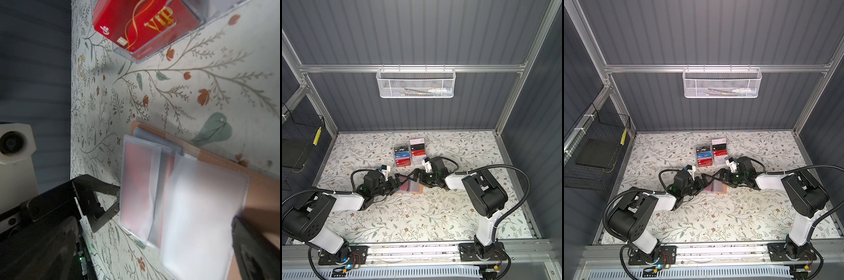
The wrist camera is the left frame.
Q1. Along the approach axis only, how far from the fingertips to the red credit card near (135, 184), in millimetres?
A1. 55 millimetres.

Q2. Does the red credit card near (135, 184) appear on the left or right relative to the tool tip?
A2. Left.

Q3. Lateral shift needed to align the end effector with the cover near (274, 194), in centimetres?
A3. Right by 6.4 centimetres.

